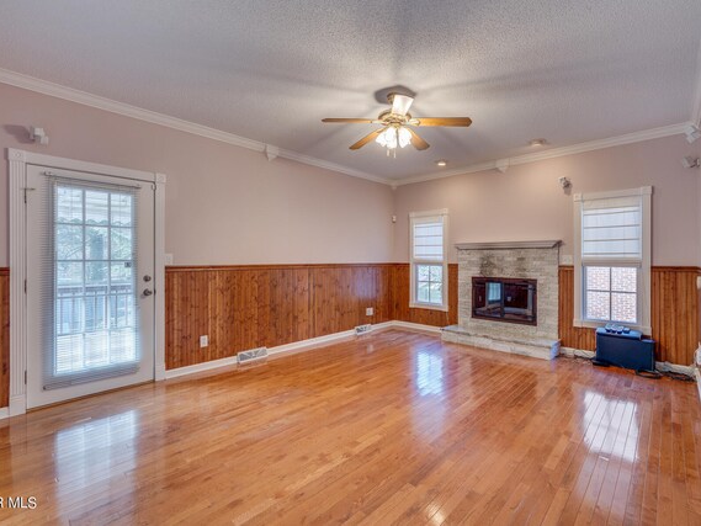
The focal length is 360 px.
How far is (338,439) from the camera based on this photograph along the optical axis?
8.45ft

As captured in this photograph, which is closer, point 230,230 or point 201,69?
point 201,69

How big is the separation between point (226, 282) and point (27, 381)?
189 centimetres

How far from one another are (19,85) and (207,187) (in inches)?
65.8

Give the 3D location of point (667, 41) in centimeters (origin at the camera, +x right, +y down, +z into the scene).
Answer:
(212, -149, 231)

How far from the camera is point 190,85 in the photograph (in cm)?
313

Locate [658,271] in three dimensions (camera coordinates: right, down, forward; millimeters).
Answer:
(3511, 98, 3925)

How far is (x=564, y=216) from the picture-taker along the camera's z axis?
15.2 ft

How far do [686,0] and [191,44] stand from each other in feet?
10.0

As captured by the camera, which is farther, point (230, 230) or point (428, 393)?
point (230, 230)

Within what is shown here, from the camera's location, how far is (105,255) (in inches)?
137

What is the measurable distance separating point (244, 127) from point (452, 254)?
3659mm

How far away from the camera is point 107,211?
11.5ft

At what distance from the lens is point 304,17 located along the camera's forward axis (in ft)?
7.31

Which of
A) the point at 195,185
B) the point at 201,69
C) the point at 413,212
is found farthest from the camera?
the point at 413,212

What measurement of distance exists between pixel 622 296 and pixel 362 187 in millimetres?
4012

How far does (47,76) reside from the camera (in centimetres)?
304

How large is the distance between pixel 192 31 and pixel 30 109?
1.81 m

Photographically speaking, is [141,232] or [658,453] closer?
[658,453]

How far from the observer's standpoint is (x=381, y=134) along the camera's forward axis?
3.30 metres

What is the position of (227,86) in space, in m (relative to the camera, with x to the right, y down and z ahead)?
(-1.05, -1.51, 3.14)

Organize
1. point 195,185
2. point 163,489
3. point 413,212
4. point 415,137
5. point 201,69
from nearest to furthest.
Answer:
point 163,489 < point 201,69 < point 415,137 < point 195,185 < point 413,212

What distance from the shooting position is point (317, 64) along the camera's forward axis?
2740 mm
